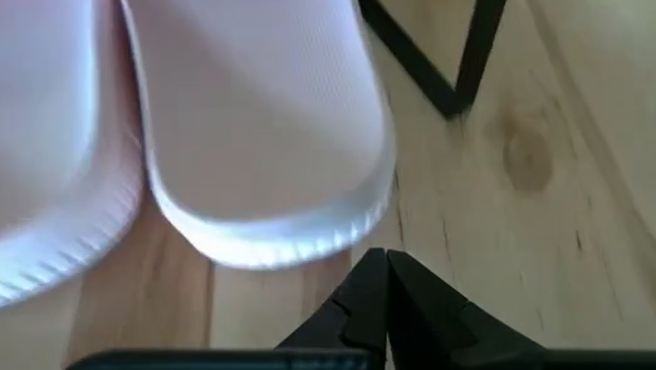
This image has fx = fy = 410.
Point (272, 146) is at a depth of 0.123 m.
Point (476, 170) sits 0.146 m from the camera.
The camera's distance to point (133, 262) comes out to 0.139 m.
The distance between the lens and point (6, 198) is 0.124 m.
Relative to the camera, point (133, 173) sits at a depth of 0.141 m.
The depth of point (135, 238) is 0.144 m.
Measured in 3D, the distance from point (476, 170) to point (133, 173) is 0.120 m.
